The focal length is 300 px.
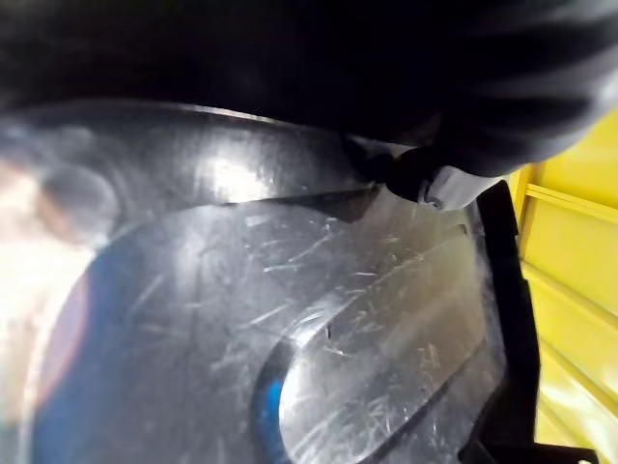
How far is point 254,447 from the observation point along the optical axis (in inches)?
2.80

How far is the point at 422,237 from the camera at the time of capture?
0.117 metres

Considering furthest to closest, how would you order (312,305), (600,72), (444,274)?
(444,274) > (312,305) > (600,72)

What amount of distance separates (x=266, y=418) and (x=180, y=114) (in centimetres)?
7.2

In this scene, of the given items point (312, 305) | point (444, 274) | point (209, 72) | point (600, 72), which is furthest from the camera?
point (444, 274)

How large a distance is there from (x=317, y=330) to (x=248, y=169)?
0.046 m

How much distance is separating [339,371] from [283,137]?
0.068m

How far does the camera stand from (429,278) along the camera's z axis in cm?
12.0

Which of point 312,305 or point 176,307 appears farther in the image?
point 312,305

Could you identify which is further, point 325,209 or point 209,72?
point 325,209

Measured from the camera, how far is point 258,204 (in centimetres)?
7.6

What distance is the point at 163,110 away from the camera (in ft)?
0.205

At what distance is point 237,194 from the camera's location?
0.072 m

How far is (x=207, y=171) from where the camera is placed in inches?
2.68

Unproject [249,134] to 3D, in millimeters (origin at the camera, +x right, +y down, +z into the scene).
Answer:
(-16, -28, 73)

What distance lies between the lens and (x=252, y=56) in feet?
0.209

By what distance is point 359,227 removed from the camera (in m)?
0.096

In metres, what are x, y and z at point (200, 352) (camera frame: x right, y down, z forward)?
(-0.025, 0.023, 0.067)

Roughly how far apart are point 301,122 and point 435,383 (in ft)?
0.357

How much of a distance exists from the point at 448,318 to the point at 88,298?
124 millimetres

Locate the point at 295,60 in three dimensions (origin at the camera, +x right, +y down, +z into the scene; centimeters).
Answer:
(-0.4, -4.2, 6.8)

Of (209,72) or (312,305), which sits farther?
(312,305)

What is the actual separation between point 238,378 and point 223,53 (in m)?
0.071
